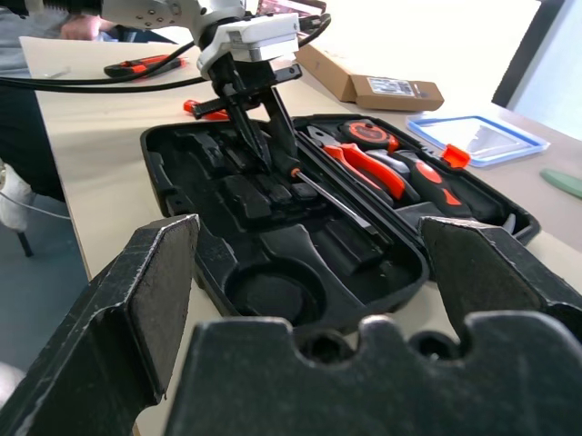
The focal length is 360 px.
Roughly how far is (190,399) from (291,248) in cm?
19.3

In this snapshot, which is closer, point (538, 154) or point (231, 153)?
point (231, 153)

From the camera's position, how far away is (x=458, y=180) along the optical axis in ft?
1.100

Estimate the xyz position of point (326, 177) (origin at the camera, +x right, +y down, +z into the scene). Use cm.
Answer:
(3.5, -3.1, 30.1)

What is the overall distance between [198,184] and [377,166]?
0.513 ft

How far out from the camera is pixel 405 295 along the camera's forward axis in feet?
0.693

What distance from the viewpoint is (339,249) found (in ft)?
0.819

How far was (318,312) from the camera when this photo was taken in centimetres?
20.7

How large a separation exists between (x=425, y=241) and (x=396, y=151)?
0.287 metres

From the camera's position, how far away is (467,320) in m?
0.054

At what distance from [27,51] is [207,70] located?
1.320ft

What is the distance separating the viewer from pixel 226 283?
0.680ft

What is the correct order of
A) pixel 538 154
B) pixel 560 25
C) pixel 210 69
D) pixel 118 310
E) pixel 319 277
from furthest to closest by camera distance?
pixel 560 25 → pixel 538 154 → pixel 210 69 → pixel 319 277 → pixel 118 310

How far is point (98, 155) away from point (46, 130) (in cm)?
6.9

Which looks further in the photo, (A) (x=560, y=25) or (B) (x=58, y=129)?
(A) (x=560, y=25)

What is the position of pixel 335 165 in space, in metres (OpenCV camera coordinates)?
(0.043, -0.041, 0.306)

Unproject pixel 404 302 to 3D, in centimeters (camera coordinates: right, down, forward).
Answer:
(7.4, 5.5, 21.8)

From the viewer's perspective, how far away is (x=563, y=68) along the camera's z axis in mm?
816

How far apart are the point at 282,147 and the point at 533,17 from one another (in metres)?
0.923

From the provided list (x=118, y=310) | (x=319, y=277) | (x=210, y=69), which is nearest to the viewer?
(x=118, y=310)

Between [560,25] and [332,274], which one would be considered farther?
[560,25]

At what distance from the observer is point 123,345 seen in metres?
0.061

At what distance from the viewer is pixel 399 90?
576 mm
